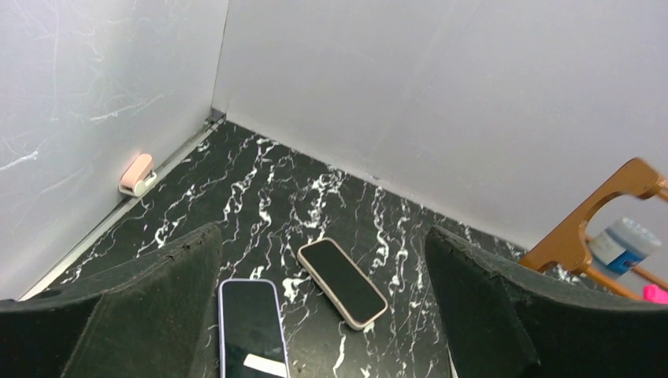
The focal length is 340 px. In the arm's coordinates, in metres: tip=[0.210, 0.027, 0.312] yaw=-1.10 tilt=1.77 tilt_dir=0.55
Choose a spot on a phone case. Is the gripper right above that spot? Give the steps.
Phone case: at (358, 326)
Where the gripper would land: below the picture
Offset right in the picture ≈ 0.159 m
Offset up in the picture ≈ 0.146 m
Picture right, in the arm's axes = (cos(yaw), sin(yaw)) = (cos(-1.10), sin(-1.10)) = (0.454, -0.891)
Picture up, in the arm's axes = (-sin(yaw), cos(yaw)) = (0.891, 0.454)
Move = offset right × picture right + offset up × picture up = 0.159 × (0.454, -0.891) + 0.146 × (0.891, 0.454) = (0.202, -0.075) m
Target = tip + move = (0.210, 0.027) + (0.202, -0.075) = (0.412, -0.048) m
Distance to move = √(0.202² + (-0.075)²) = 0.215 m
Lined up (within 0.02 m)? 0.215 ≥ 0.02, so no
